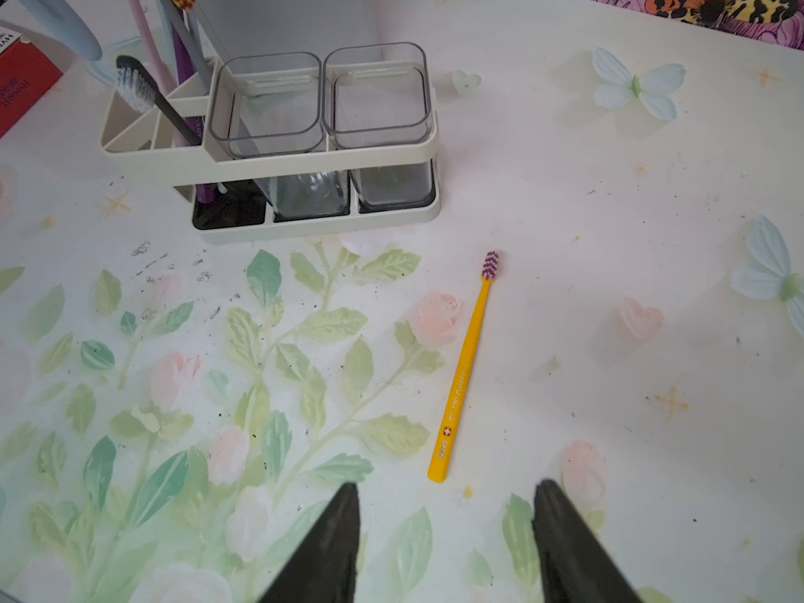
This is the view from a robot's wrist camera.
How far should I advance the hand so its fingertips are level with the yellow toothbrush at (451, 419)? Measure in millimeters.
About 154 mm.
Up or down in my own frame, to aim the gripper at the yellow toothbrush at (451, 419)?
Down.
